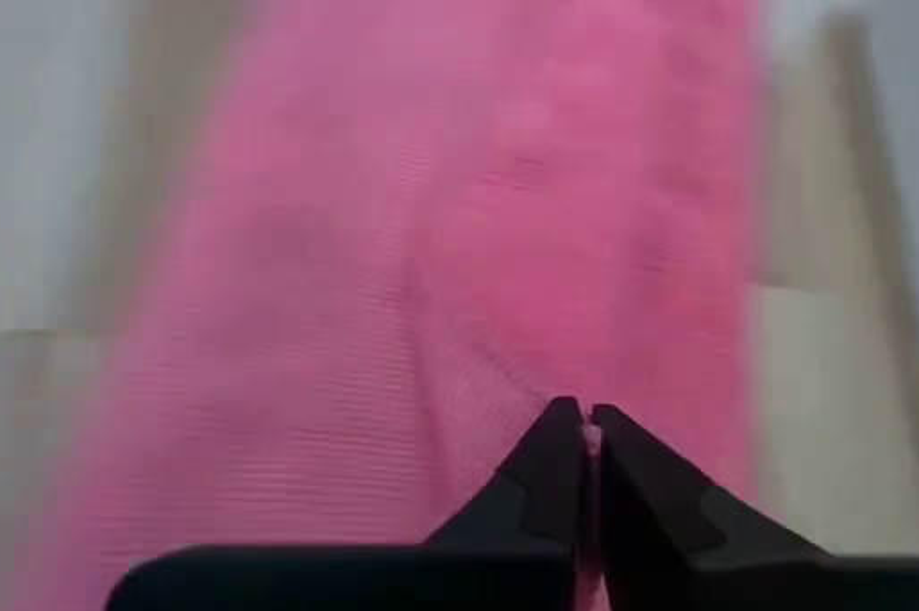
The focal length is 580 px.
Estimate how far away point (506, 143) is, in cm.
15.8
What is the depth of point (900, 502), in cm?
17.7
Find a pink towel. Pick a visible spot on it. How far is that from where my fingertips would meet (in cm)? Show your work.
Where the fingertips would meet: pixel (588, 422), depth ≈ 10.9 cm
Pink towel: pixel (455, 249), depth ≈ 14.2 cm
Forward = object depth - fingertip depth = 14.2 - 10.9 = 3.3 cm
Right of the fingertips ≈ -2.9 cm
Down from the fingertips ≈ -3.7 cm
Distance = √(forward² + right² + down²) = √(3.3² + (-2.9)² + (-3.7)²) = 5.7 cm
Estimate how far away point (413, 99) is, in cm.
15.1
